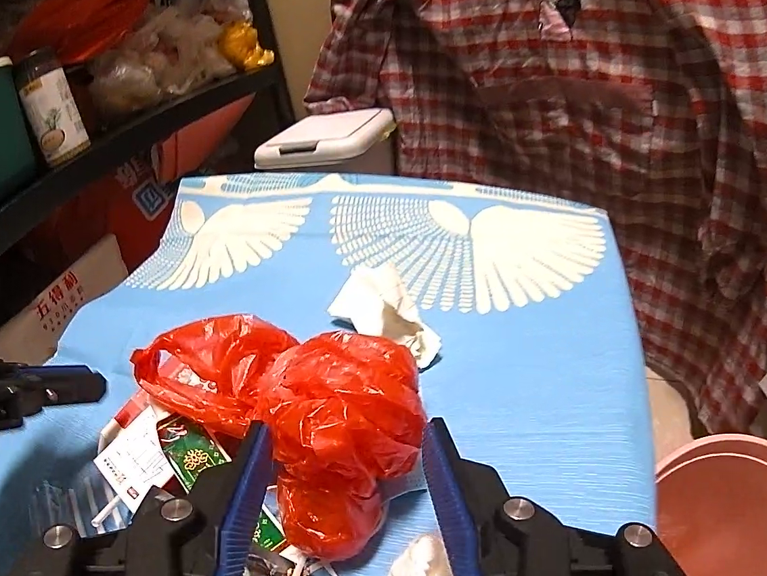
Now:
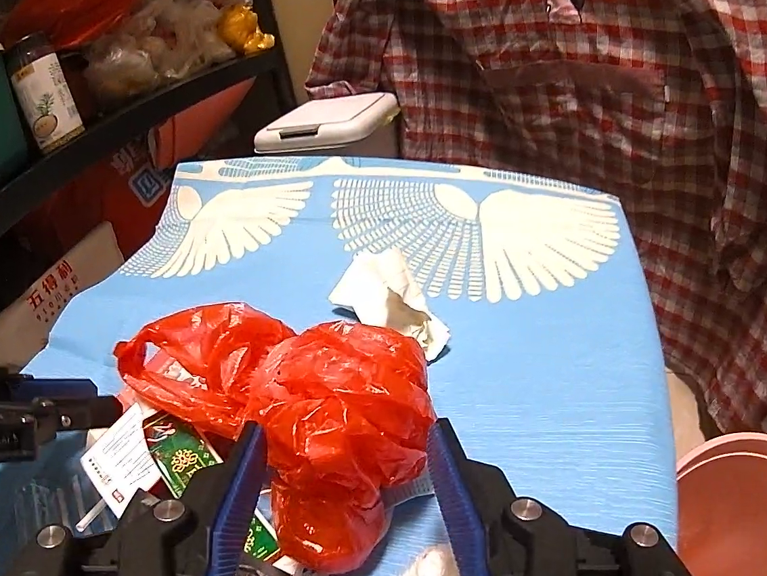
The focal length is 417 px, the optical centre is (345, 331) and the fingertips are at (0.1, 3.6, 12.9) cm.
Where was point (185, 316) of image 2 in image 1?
[197, 326]
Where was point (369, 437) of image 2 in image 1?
[366, 432]
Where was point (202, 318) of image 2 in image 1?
[214, 328]
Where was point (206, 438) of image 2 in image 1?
[216, 438]
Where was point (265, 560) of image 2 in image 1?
[272, 549]
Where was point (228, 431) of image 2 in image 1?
[238, 431]
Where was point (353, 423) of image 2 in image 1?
[352, 420]
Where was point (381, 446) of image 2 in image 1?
[377, 440]
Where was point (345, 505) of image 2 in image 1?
[345, 494]
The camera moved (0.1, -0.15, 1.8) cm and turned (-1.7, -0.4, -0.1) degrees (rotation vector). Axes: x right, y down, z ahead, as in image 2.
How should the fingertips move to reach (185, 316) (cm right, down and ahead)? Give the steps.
In image 1: (197, 326)
Lens distortion: too large to triangulate
Depth ≈ 17.1 cm
Right of the camera ≈ -7.0 cm
Down from the camera ≈ -0.7 cm
From the fingertips = (right, down, depth) - fingertips = (-7.0, -0.7, 17.1) - (0.1, 3.6, 12.9) = (-7.1, -4.3, 4.2) cm
Between the fingers? no
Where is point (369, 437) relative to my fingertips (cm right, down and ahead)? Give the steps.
In image 1: (366, 432)
Lens distortion: small
Without the rotation = (366, 432) rotated by (1.7, 0.4, 0.1) degrees = (369, 419)
Disparity in y = 419 - 437 = -18 px
Pixels from centre = 419 - 331 = 88 px
Depth = (focal length · move down - pixels from centre · move ahead) / disparity = (417 · (-0.15) - 88 · 1.8) / (-18) = (-62.55 - 158.4) / (-18) = -220.95 / (-18) = 12.3 cm
Right of the camera = (x - centre x) · depth / focal length = (369 - 345) · 12.3 / 417 = 0.7 cm
Down from the camera = (y - centre y) · depth / focal length = (437 - 331) · 12.3 / 417 = 3.1 cm
From the fingertips = (right, down, depth) - fingertips = (0.7, 3.1, 12.3) - (0.1, 3.6, 12.9) = (0.6, -0.5, -0.6) cm
Between the fingers? yes
